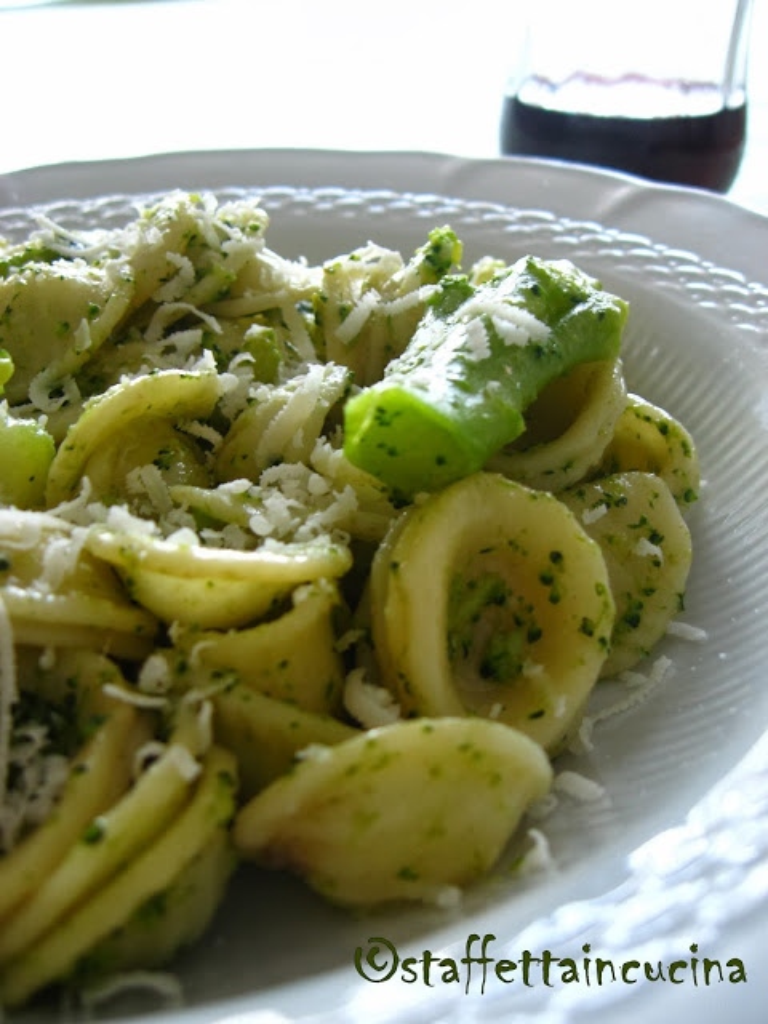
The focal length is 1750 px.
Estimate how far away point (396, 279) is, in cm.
18.1
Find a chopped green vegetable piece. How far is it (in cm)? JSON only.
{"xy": [479, 372], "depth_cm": 14.8}
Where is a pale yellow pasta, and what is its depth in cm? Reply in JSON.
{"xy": [388, 826], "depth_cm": 13.2}
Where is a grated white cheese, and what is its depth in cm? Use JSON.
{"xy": [135, 696], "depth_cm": 13.4}
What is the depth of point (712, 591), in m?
0.17
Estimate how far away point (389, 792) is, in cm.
13.2
